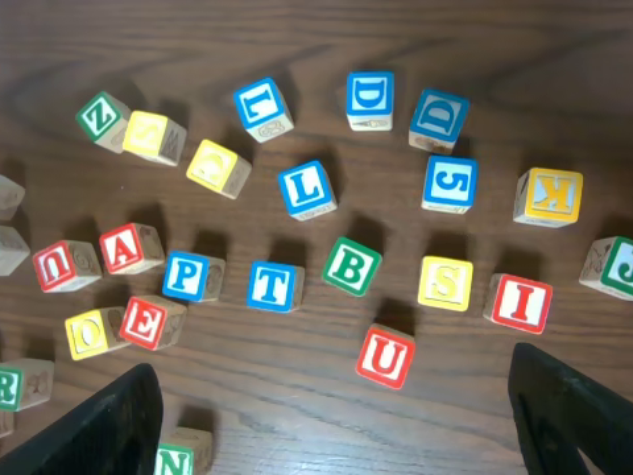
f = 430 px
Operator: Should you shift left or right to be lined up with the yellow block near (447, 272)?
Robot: right
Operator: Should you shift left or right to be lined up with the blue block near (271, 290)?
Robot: left
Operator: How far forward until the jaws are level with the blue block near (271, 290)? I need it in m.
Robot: 0.169 m
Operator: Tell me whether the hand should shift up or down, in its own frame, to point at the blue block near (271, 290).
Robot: down
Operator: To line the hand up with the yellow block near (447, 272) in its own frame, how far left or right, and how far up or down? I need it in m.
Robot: 0.076 m right / 0.058 m down
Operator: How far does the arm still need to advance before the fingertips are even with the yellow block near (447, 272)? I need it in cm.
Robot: 15.8 cm
